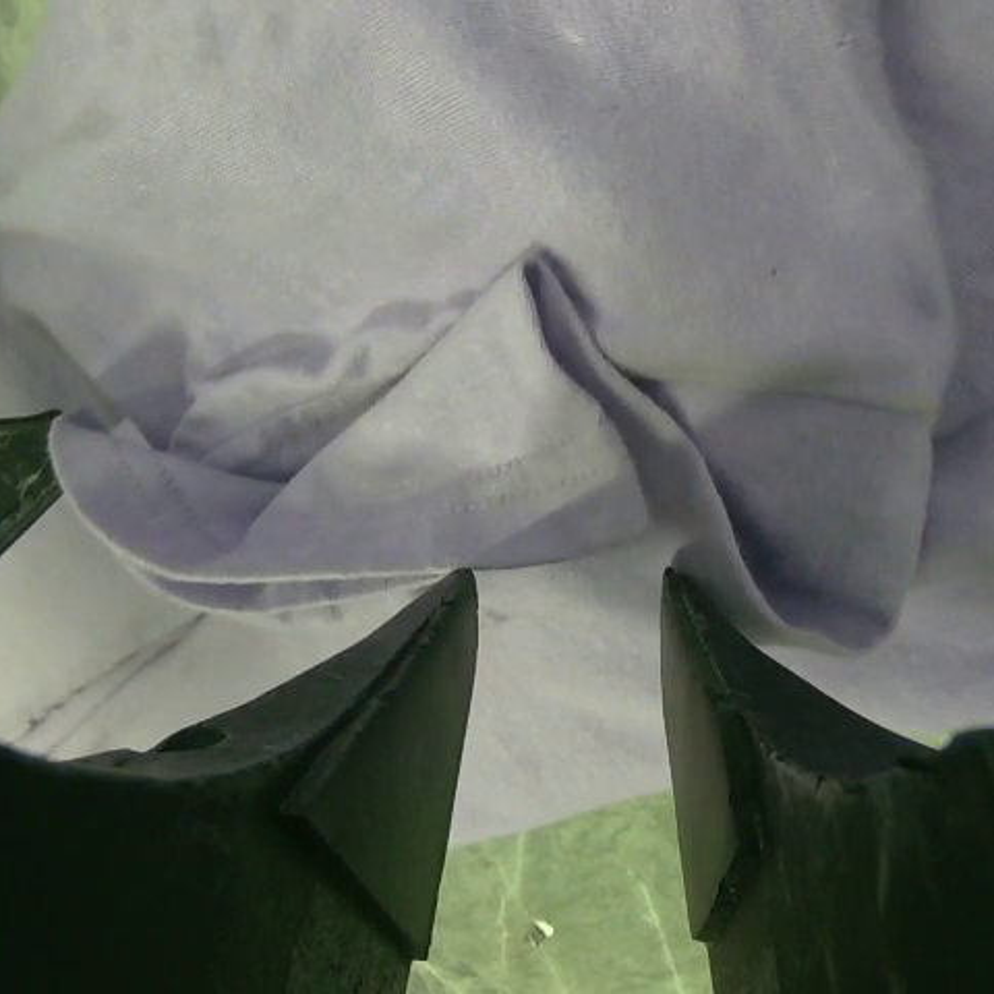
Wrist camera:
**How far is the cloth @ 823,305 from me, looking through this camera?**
Its depth is about 115mm.

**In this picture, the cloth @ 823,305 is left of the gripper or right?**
That's right.

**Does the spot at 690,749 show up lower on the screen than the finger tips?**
Yes.

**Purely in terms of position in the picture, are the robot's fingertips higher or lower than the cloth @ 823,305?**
The robot's fingertips are lower in the picture.

